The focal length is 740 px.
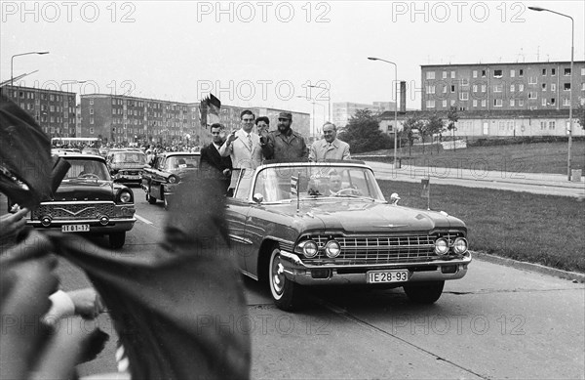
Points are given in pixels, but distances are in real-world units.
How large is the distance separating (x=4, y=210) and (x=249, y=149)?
9249mm

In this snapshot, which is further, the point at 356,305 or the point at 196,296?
the point at 356,305

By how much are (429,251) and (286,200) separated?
1.83m

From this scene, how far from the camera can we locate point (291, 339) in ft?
20.4

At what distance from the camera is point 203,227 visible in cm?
106

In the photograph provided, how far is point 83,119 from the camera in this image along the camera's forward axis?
1335 mm

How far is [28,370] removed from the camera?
0.91m

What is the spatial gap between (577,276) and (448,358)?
4.33m

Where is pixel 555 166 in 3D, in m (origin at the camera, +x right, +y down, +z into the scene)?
(18.17, -1.62, 51.41)

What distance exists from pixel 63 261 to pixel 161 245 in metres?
0.15

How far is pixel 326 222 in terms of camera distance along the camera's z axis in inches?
274

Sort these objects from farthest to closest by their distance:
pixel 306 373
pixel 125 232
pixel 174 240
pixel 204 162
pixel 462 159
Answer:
pixel 462 159
pixel 306 373
pixel 125 232
pixel 204 162
pixel 174 240

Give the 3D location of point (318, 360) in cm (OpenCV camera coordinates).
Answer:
(19, 127, 552)

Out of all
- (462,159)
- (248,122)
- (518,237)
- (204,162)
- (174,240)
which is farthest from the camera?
(462,159)

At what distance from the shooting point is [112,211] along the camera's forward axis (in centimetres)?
242

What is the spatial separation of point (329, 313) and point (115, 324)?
639 cm

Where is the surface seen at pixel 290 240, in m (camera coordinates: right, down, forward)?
(-0.02, 0.48, 7.04)

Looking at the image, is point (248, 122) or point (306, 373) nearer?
point (306, 373)

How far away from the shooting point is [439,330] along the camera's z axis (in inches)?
264

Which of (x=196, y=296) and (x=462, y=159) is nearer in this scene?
(x=196, y=296)

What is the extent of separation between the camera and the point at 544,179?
1543 inches

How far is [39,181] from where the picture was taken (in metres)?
0.93

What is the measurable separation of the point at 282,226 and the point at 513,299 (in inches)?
111
